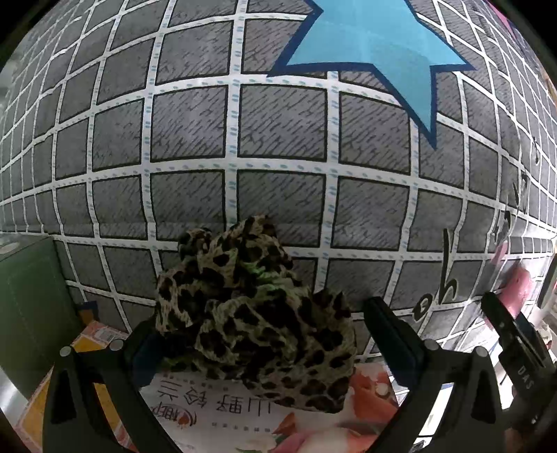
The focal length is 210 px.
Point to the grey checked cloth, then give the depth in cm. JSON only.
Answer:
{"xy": [278, 139], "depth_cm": 6.8}

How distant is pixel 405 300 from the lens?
0.095 m

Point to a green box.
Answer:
(31, 296)

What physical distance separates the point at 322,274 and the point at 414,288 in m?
0.054

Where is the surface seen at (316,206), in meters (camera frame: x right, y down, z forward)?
(0.016, -0.011, 0.077)

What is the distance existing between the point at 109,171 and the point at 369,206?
0.365 ft

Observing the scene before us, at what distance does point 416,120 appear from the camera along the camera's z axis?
62 mm

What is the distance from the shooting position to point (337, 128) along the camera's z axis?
66 mm

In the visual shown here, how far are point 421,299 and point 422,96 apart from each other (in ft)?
0.337

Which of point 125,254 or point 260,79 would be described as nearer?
point 260,79

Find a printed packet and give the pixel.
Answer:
(243, 411)

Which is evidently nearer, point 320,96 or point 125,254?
point 320,96

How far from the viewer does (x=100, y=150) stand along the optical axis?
0.217ft

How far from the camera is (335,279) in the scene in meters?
0.089

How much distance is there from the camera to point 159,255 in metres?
0.086

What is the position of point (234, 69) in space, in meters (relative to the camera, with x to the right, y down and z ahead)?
(-0.014, -0.059, 0.058)

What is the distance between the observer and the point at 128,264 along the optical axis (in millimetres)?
88

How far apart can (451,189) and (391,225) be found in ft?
0.127

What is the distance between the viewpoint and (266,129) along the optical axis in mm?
66
